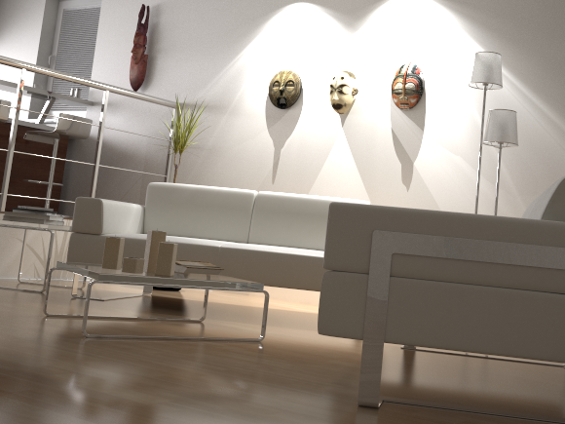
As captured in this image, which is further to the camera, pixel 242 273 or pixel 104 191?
pixel 104 191

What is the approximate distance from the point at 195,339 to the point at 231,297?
2.54m

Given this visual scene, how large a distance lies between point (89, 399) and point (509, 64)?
4003 millimetres

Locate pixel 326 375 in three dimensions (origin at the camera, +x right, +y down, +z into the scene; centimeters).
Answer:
(16, 56, 303)

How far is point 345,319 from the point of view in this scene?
2.53 metres

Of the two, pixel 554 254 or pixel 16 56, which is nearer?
pixel 554 254

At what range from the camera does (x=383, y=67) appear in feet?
19.9

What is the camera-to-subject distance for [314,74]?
21.1ft

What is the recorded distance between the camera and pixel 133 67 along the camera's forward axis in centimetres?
755

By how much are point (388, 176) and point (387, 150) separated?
0.62ft

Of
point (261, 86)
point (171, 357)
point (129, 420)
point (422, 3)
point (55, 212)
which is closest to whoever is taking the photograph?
point (129, 420)

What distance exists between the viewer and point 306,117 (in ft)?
21.1

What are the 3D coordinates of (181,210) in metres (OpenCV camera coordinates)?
(-0.64, -0.02, 5.53)

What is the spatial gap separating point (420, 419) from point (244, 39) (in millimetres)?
4959

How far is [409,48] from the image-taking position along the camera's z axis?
5.94 m

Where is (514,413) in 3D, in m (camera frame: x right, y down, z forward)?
(0.69, 0.60, 2.58)

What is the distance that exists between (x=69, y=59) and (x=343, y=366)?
6.00m

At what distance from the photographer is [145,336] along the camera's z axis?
358 cm

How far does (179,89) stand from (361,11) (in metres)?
1.86

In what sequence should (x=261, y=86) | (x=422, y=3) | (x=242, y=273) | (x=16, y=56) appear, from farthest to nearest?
(x=16, y=56) > (x=261, y=86) > (x=422, y=3) > (x=242, y=273)

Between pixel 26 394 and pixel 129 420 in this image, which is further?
pixel 26 394

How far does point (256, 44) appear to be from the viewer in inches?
268

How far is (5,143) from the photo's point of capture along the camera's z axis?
7.47 m
